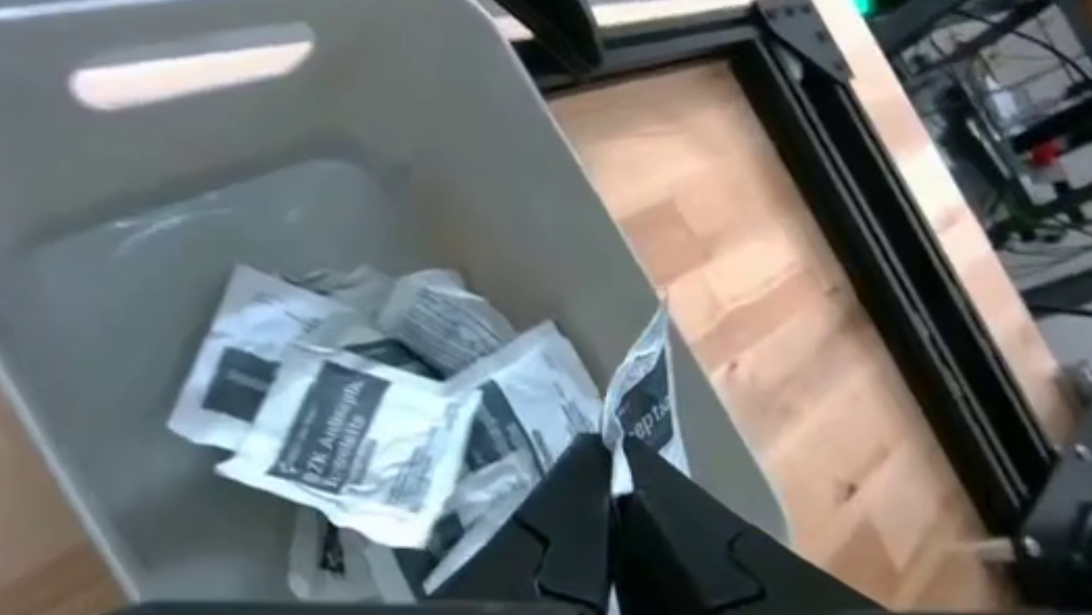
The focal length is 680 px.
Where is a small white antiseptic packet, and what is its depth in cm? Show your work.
Pixel: (440, 320)
Opposite edges: (393, 286), (491, 353)
Apparent size = sqrt((491 - 393)**2 + (353 - 286)**2) = 119 px
Actual size ~ 3.7 cm
Distance = focal length * actual size / apparent size = 680 * 3.7 / 119 = 21.1 cm
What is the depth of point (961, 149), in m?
2.033
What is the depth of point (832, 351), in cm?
36.0
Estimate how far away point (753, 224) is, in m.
0.357
